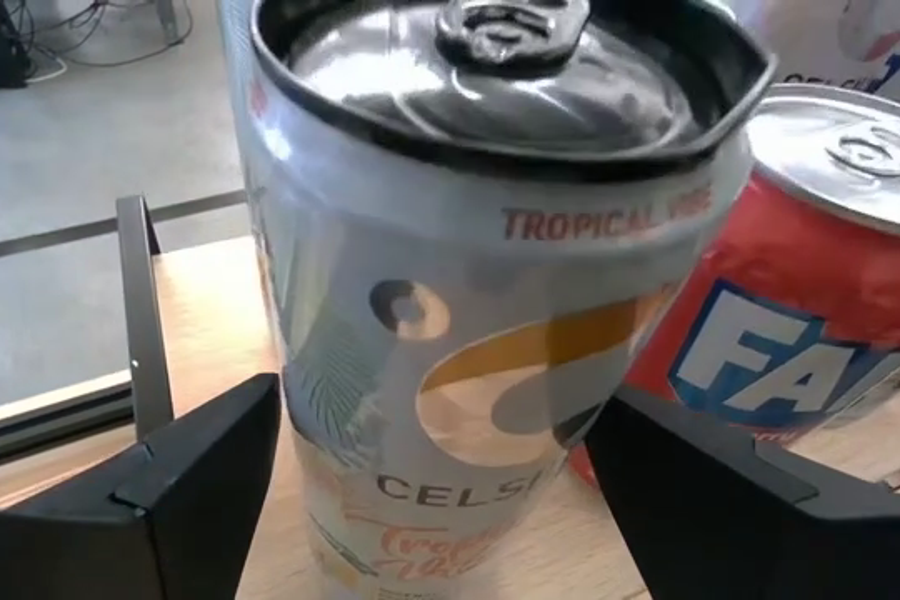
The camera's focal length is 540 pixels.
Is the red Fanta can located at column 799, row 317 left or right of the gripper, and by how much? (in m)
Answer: right: 0.071
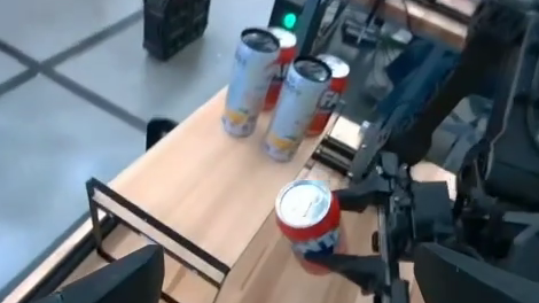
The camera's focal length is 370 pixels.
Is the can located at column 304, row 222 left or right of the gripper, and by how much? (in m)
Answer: right: 0.031
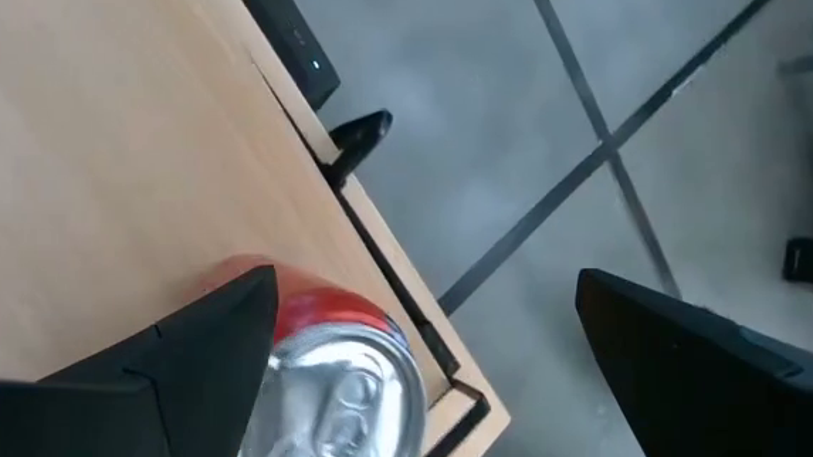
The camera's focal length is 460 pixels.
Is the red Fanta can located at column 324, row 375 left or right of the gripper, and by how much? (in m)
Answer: left: 0.038
